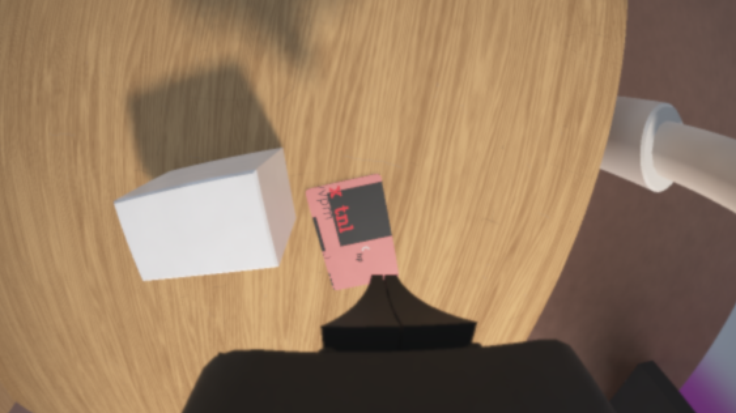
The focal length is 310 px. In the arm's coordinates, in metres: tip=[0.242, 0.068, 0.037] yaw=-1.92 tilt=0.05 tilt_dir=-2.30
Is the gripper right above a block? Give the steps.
Block: at (211, 217)
Where the gripper would land: (364, 202)
Offset right in the image ≈ -0.081 m
Offset up in the image ≈ 0.018 m (as if seen from straight overhead; perspective puts the point's pixel below the landing spot)
Image right, in the arm's axes = (cos(yaw), sin(yaw)) = (cos(-1.92), sin(-1.92)) = (-0.342, -0.940)
Image up, in the arm's axes = (-sin(yaw), cos(yaw)) = (0.940, -0.342)
Move = offset right · image right + offset up · image up = -0.081 · (-0.342, -0.940) + 0.018 · (0.940, -0.342) = (0.045, 0.070) m
Target = tip + move = (0.242, 0.068) + (0.045, 0.070) = (0.287, 0.138) m
Distance to move = √(0.045² + 0.070²) = 0.083 m
Lined up (within 0.02 m)? 0.083 ≥ 0.02, so no
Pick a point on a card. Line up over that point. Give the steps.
Card: at (353, 230)
Where the gripper would land: (364, 202)
Offset right in the image ≈ -0.008 m
Offset up in the image ≈ -0.022 m
Image right, in the arm's axes = (cos(yaw), sin(yaw)) = (cos(-1.92), sin(-1.92)) = (-0.342, -0.940)
Image up, in the arm's axes = (-sin(yaw), cos(yaw)) = (0.940, -0.342)
Move = offset right · image right + offset up · image up = -0.008 · (-0.342, -0.940) + (-0.022) · (0.940, -0.342) = (-0.018, 0.015) m
Target = tip + move = (0.242, 0.068) + (-0.018, 0.015) = (0.224, 0.083) m
Distance to move = √((-0.018)² + 0.015²) = 0.023 m
Lined up before the move (within 0.02 m)? 0.023 ≥ 0.02, so no
